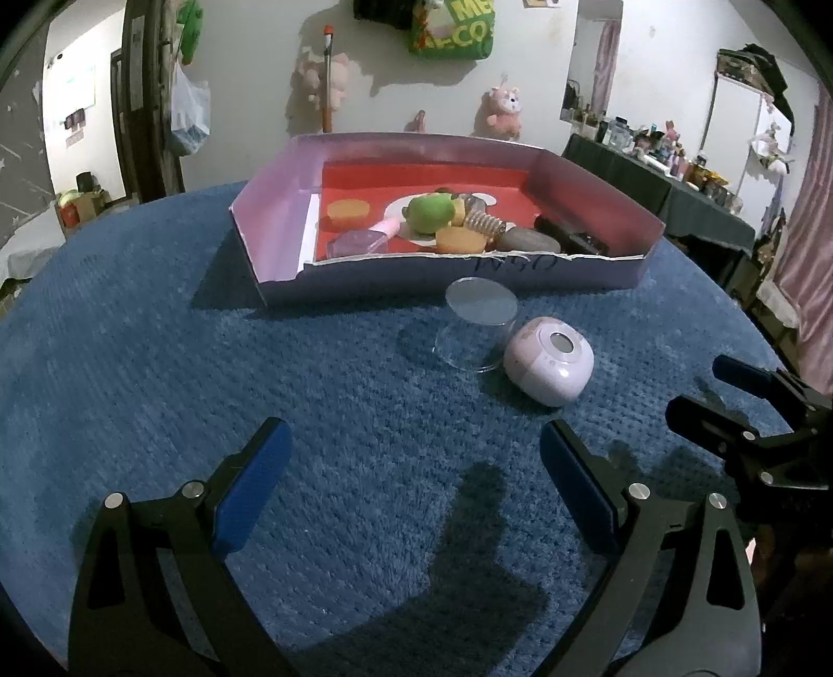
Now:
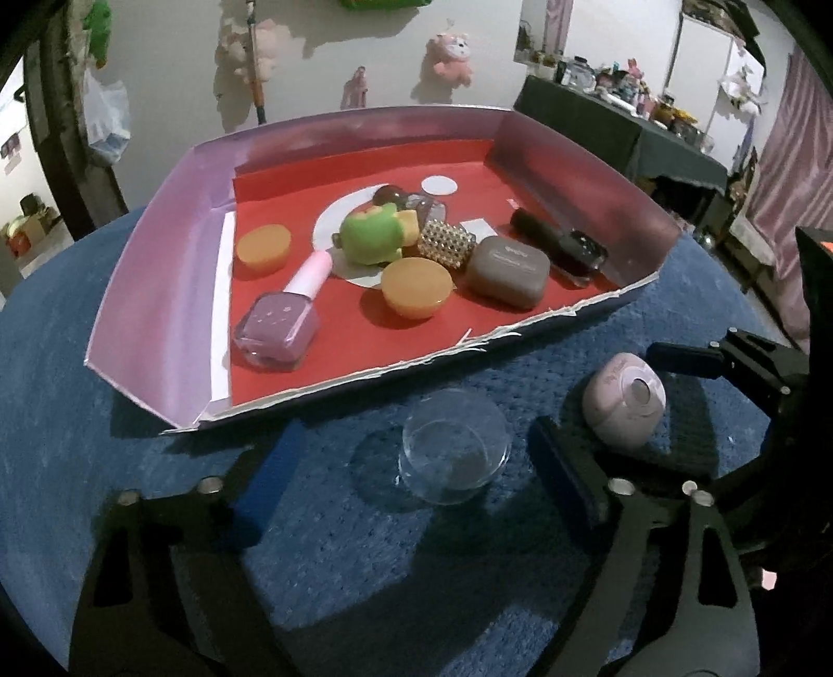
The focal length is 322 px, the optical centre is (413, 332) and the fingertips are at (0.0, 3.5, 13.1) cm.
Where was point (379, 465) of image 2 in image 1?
[420, 339]
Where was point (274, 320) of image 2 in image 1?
[359, 239]
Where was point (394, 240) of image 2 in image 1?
[447, 213]
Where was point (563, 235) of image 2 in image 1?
[573, 233]
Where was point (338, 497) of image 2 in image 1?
[384, 353]
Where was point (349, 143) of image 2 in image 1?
[415, 159]
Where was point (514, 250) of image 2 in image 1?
[533, 234]
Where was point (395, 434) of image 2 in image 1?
[435, 323]
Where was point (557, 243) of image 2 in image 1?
[568, 237]
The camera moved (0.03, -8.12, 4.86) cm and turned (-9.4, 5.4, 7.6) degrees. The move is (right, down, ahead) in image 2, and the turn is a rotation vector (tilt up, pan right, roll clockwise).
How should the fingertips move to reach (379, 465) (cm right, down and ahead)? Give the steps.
In image 1: (420, 339)
Lens distortion: small
Corrected for the turn = (420, 339) rotated by (9.4, -5.4, -7.6) degrees = (387, 287)
Parallax in y = 287 − 465 = -178 px
Pixels from centre = 287 − 332 = -45 px
Depth = (focal length × move down − pixels from centre × move ahead) / parallax = (322 × (-8.12) − (-45) × 4.86) / (-178) = (-2614.64 − (-218.7)) / (-178) = -2395.94 / (-178) = 13.5 cm
Right of the camera ≈ -1.5 cm
Down from the camera ≈ 6.0 cm
From the fingertips = (right, down, depth) − fingertips = (-1.5, 6.0, 13.5) − (0.0, 3.5, 13.1) = (-1.5, 2.5, 0.4) cm
Is that point where the fingertips would close? no
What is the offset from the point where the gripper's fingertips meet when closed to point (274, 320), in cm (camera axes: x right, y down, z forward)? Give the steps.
In image 1: (359, 239)
Lens distortion: small
Corrected for the turn = (359, 239) rotated by (9.4, -5.4, -7.6) degrees = (306, 187)
Parallax in y = 187 − 320 = -133 px
Pixels from centre = 187 − 332 = -145 px
Depth = (focal length × move down − pixels from centre × move ahead) / parallax = (322 × (-8.12) − (-145) × 4.86) / (-133) = (-2614.64 − (-704.7)) / (-133) = -1909.94 / (-133) = 14.4 cm
Right of the camera ≈ -6.6 cm
Down from the camera ≈ -0.6 cm
From the fingertips = (right, down, depth) − fingertips = (-6.6, -0.6, 14.4) − (0.0, 3.5, 13.1) = (-6.6, -4.1, 1.3) cm
Is that point where the fingertips would close? no
